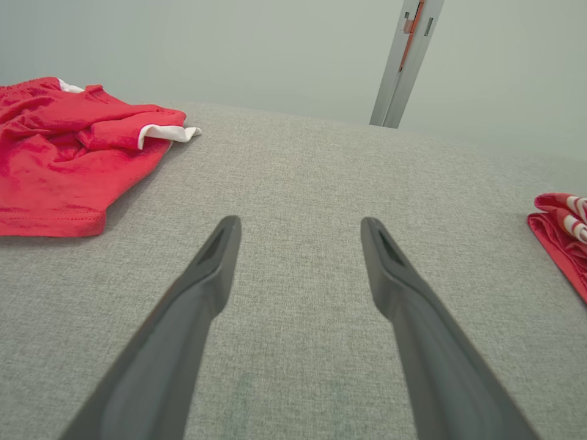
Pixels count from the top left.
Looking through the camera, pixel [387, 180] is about 30.6 cm away.
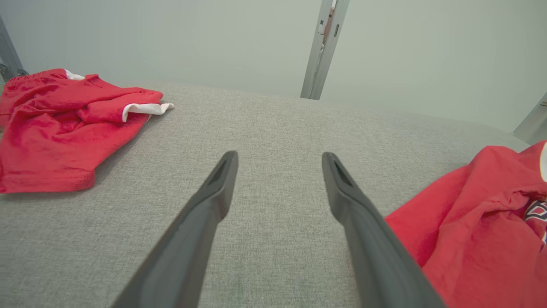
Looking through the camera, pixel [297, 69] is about 71.7 cm away.
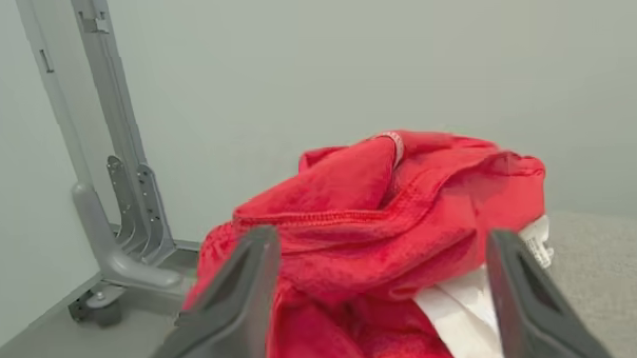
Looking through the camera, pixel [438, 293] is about 28.3 cm away.
